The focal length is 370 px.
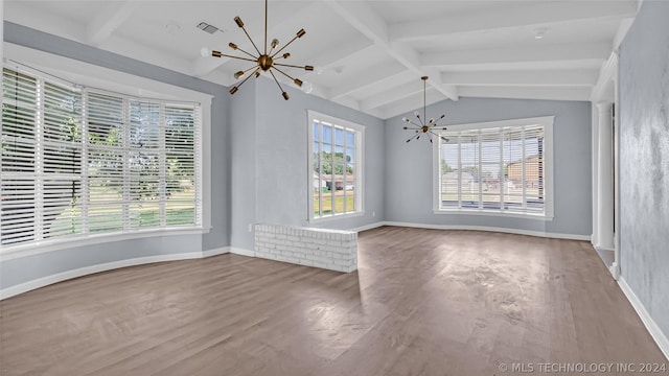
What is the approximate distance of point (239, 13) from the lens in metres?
4.26

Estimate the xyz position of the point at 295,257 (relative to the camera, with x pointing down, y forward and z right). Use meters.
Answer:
(0.99, 5.26, -0.56)

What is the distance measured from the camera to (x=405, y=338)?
285 cm

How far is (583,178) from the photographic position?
278 inches

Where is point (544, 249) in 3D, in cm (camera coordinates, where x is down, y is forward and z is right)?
(103, 623, 354)

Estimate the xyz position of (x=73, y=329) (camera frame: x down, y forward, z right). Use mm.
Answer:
(1178, 3066, -2169)

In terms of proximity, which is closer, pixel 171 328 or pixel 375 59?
pixel 171 328

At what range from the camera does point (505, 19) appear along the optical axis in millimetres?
4320

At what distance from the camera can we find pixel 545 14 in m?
4.13

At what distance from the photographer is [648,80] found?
311cm

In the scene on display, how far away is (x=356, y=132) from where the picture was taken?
852cm

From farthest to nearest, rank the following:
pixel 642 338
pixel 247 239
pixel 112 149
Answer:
1. pixel 247 239
2. pixel 112 149
3. pixel 642 338

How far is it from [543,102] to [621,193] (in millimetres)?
4073

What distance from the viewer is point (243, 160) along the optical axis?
5.81 meters

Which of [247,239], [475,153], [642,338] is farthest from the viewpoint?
[475,153]

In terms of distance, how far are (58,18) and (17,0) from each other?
0.38 meters

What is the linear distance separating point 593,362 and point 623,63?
3.22 m

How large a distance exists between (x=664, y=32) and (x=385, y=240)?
16.8 ft

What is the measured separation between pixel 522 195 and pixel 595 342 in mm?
5502

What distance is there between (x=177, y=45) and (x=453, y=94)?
5.67m

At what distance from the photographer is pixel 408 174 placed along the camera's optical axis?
9148mm

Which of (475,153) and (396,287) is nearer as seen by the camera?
(396,287)

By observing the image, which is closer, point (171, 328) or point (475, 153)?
point (171, 328)
